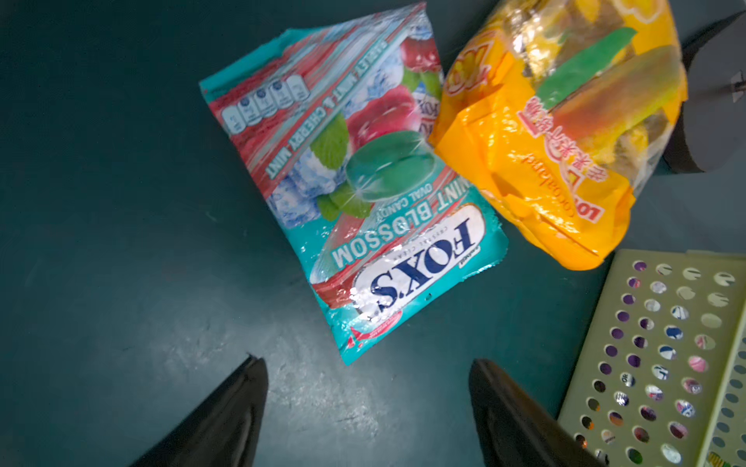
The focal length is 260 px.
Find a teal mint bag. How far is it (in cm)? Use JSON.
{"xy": [325, 106], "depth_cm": 12.7}
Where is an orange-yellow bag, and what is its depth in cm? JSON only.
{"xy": [565, 86], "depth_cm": 14.9}
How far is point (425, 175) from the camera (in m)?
0.143
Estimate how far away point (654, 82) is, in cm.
15.2
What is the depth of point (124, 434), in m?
0.127
